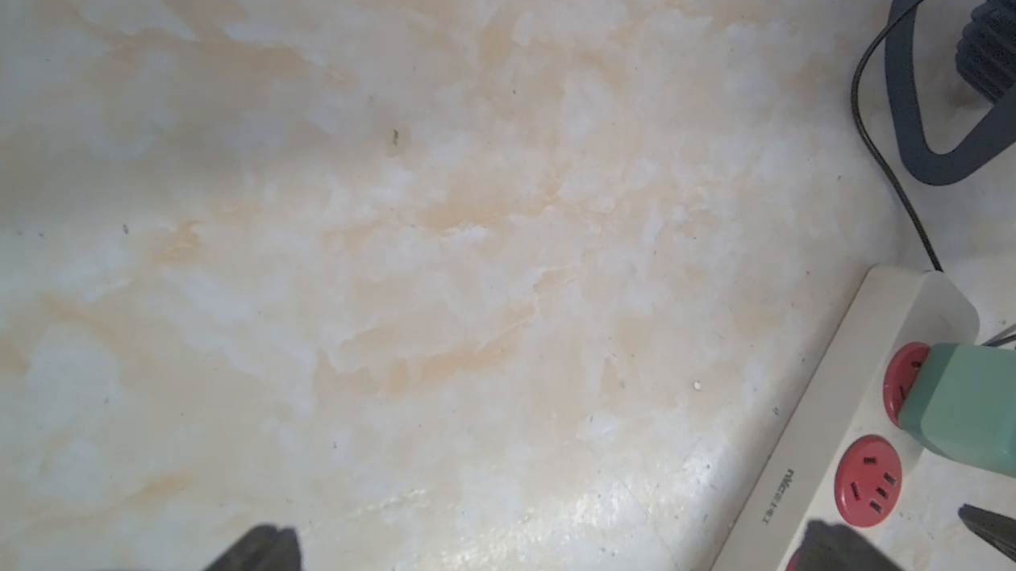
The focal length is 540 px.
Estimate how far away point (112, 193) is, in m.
0.164
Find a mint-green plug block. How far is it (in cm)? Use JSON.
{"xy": [980, 414], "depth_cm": 21.0}
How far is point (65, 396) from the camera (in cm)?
16.2
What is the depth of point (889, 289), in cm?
25.0
